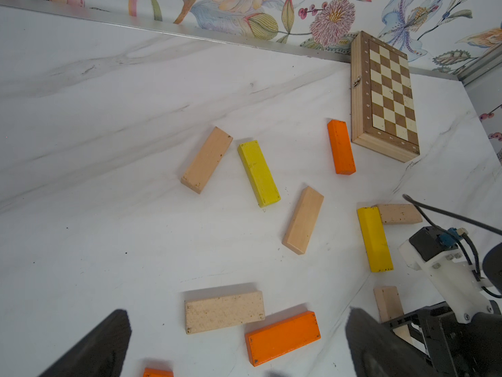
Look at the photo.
You point straight at the orange block at (286,335) after moving 5.4 cm right and 16.6 cm down.
The sideways correction needed to align the end effector with the yellow block at (254,164) is 2.1 cm right.
To bring the tool in line with the broad beige block at (218,312), nudge it left.
